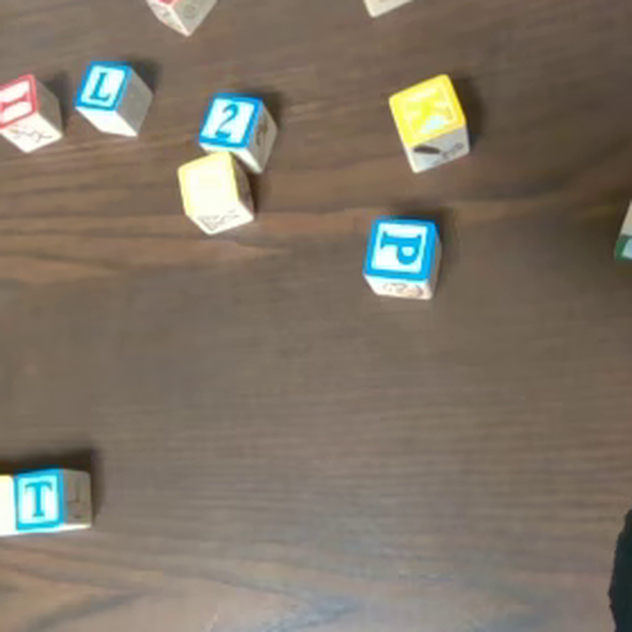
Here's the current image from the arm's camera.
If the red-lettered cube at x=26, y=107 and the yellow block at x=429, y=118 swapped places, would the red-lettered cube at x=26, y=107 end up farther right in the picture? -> yes
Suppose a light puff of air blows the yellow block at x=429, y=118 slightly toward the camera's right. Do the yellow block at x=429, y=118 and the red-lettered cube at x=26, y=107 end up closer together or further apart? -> further apart
